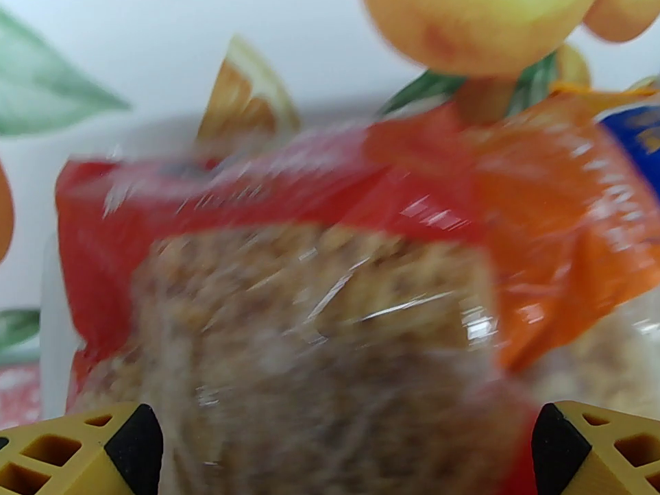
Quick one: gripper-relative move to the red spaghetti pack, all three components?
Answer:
0.8 cm right, 0.5 cm up and 4.0 cm forward
